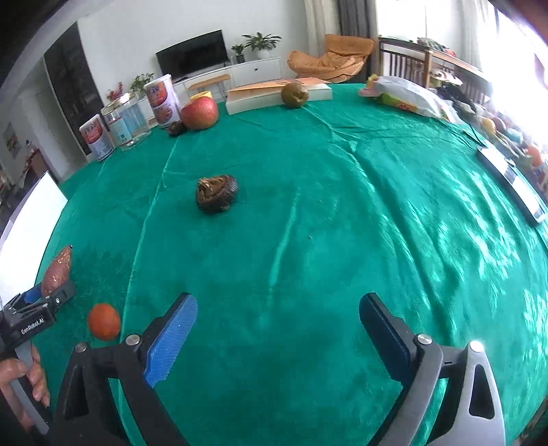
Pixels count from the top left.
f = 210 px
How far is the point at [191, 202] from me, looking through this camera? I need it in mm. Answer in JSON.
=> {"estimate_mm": 204}
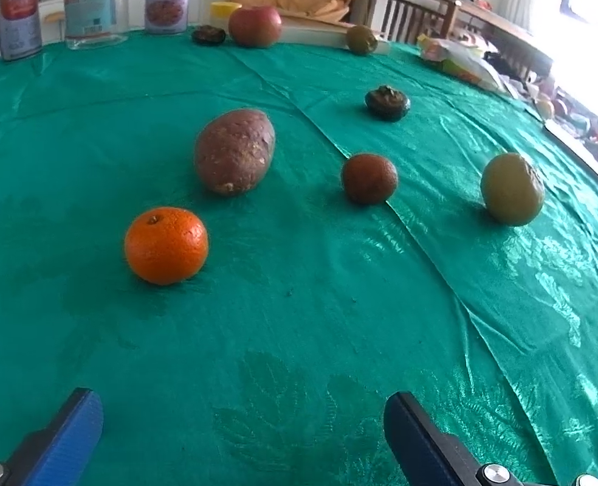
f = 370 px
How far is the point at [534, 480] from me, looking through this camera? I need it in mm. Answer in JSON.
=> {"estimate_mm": 110}
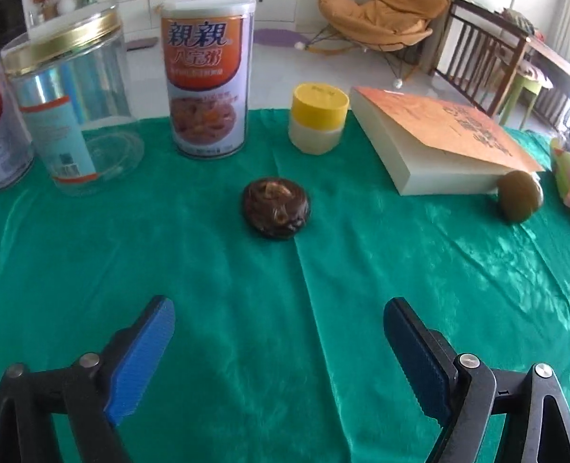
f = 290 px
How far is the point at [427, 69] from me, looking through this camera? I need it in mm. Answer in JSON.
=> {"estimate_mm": 1817}
